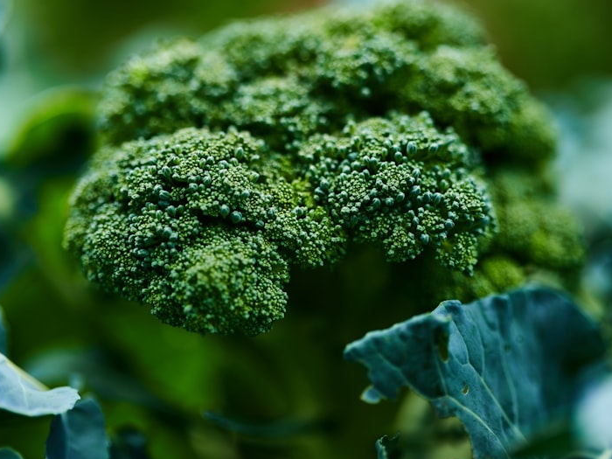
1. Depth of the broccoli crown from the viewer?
253 millimeters
